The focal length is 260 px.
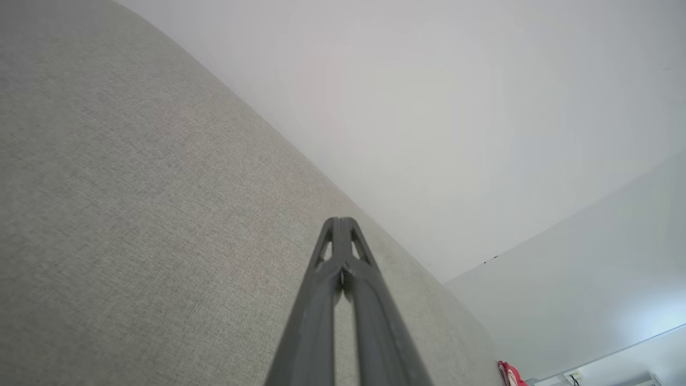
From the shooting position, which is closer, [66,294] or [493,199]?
[66,294]

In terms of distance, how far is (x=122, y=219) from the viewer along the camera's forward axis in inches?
6.99

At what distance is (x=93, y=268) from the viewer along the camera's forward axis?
151 millimetres

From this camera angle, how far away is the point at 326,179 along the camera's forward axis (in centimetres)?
46.0

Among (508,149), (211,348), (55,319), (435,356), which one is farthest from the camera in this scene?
(508,149)

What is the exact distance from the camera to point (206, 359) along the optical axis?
167mm

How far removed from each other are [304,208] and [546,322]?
40.95 inches

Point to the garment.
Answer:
[511, 375]

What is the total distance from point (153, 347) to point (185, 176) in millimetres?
142

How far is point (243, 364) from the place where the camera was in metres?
0.180

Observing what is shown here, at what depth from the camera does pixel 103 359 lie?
0.133 metres

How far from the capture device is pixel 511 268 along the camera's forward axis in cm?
85.3

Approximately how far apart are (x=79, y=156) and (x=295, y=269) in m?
0.192

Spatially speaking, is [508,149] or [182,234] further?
[508,149]

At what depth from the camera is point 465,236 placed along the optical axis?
77.6 centimetres

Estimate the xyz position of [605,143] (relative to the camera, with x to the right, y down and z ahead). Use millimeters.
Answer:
(636, -146, 612)

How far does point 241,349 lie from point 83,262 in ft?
0.369

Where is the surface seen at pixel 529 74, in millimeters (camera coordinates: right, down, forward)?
(389, -271, 537)
